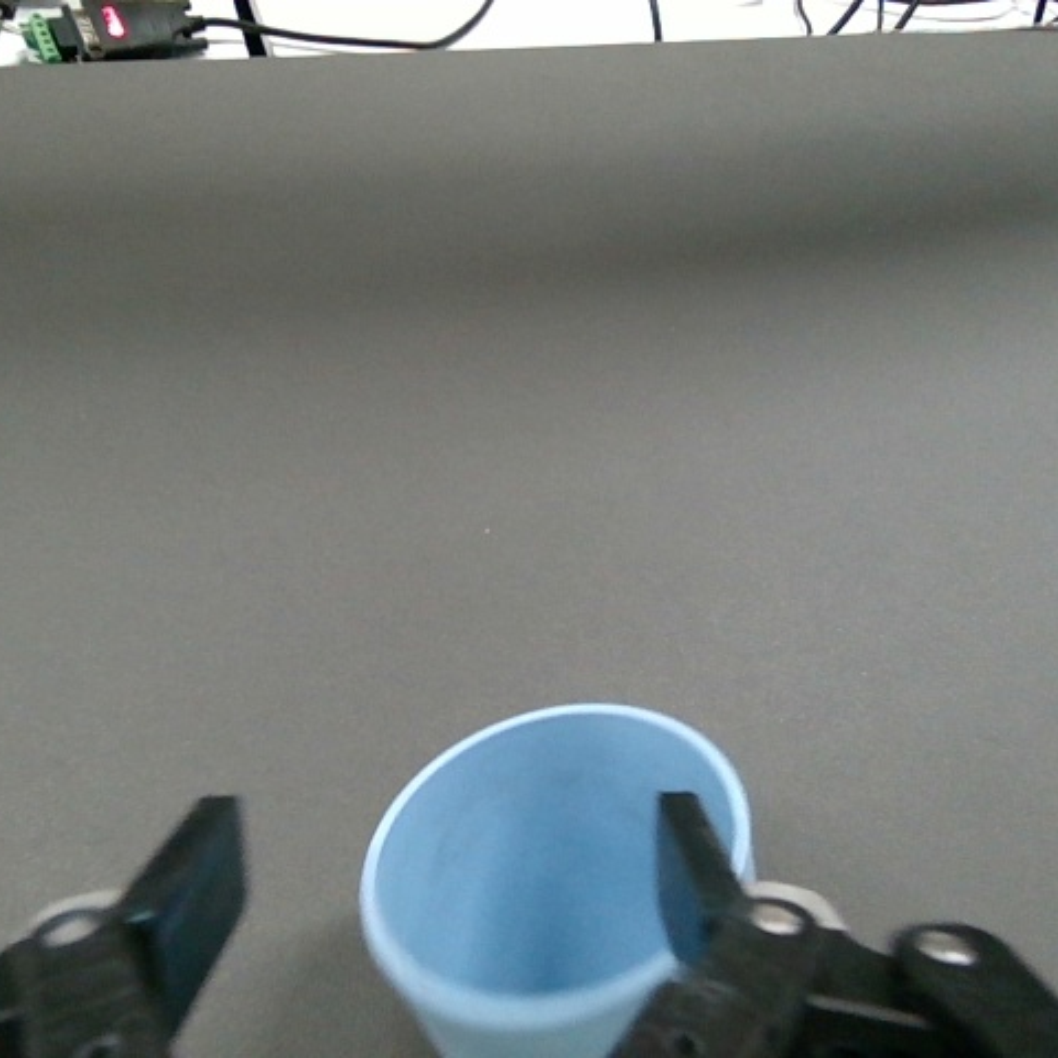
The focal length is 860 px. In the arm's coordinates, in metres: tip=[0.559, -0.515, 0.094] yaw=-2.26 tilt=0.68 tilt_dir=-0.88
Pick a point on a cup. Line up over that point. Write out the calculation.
Cup: pixel (510, 887)
Spot straight below the gripper: (438, 894)
Offset right in the picture ≈ 0.019 m
Offset up in the picture ≈ 0.004 m
Picture right, in the arm's axes = (cos(yaw), sin(yaw)) = (cos(-2.26), sin(-2.26)) = (-0.636, -0.772)
Picture up, in the arm's axes = (-sin(yaw), cos(yaw)) = (0.772, -0.636)
Move = offset right × picture right + offset up × picture up = 0.019 × (-0.636, -0.772) + 0.004 × (0.772, -0.636) = (-0.009, -0.017) m
Goal = tip + move = (0.559, -0.515) + (-0.009, -0.017) = (0.550, -0.532) m
Length of the move = √((-0.009)² + (-0.017)²) = 0.019 m
Lined up before the move (within 0.02 m)? 0.019 < 0.02, so yes
